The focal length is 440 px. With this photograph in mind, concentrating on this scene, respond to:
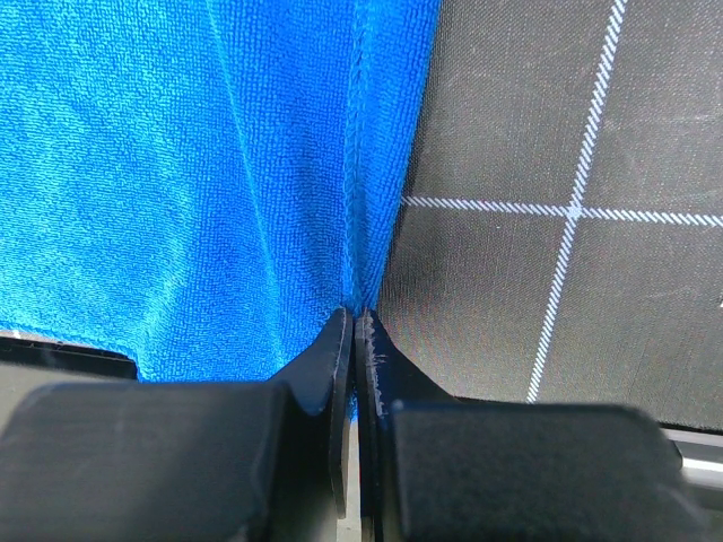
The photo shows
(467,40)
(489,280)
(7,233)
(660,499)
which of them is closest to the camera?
(660,499)

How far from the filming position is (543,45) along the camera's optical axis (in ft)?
0.356

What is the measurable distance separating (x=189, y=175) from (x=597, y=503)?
13.8 centimetres

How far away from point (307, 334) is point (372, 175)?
5.9cm

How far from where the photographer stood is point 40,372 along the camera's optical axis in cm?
19.5

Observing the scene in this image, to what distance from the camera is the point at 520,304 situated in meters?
0.139

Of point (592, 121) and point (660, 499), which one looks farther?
point (592, 121)

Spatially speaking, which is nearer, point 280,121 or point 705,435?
point 280,121

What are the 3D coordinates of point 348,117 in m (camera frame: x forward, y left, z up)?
(0.123, 0.004, 0.043)

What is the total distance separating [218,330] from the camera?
160 millimetres

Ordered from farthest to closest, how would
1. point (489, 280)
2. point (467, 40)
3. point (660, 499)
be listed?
point (489, 280) → point (467, 40) → point (660, 499)

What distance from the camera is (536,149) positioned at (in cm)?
11.9

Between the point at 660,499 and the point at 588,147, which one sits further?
the point at 588,147

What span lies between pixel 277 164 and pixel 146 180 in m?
0.049

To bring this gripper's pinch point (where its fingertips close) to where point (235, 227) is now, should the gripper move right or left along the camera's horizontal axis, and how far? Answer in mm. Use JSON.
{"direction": "left", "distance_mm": 39}

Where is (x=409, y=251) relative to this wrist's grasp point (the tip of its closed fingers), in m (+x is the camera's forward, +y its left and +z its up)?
(-0.011, -0.017, 0.024)

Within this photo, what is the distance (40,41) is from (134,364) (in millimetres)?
120

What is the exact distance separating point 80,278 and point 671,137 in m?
0.197

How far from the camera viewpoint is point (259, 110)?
0.401 ft

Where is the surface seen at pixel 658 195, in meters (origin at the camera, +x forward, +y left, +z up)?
(0.118, -0.079, 0.020)

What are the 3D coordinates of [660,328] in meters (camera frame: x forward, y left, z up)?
(0.133, -0.090, -0.017)

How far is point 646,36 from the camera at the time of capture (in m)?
0.104

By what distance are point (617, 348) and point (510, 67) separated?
0.091 m

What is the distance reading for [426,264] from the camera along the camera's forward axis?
139 mm

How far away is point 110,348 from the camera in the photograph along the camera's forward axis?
17.6 cm

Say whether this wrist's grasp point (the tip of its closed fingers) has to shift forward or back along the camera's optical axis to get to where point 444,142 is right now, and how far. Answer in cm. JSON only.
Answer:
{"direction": "back", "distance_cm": 2.6}

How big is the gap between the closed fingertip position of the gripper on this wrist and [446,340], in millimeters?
32
